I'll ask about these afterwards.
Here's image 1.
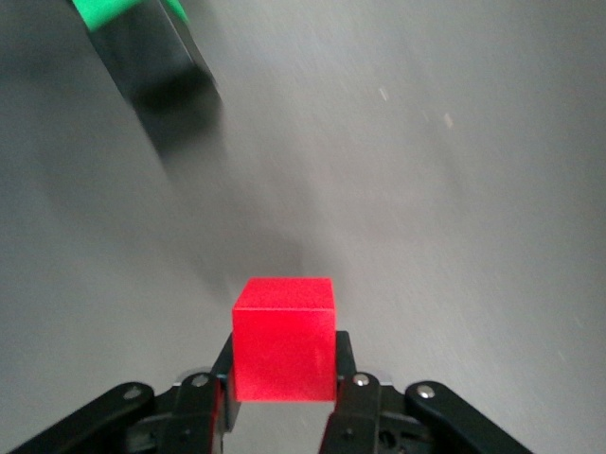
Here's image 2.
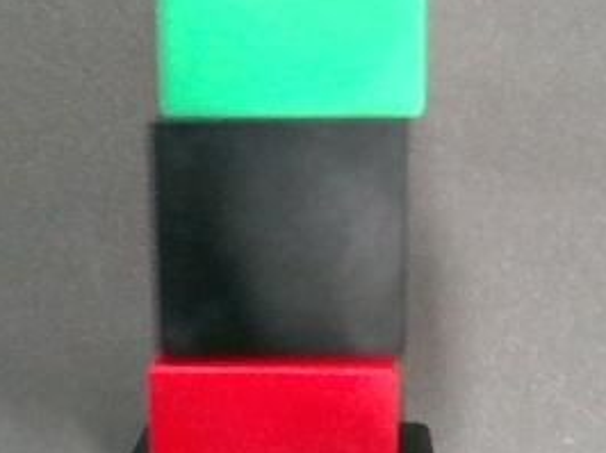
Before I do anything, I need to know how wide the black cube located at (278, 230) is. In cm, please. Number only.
3.7

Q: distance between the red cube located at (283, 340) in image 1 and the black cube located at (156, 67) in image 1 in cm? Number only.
11.4

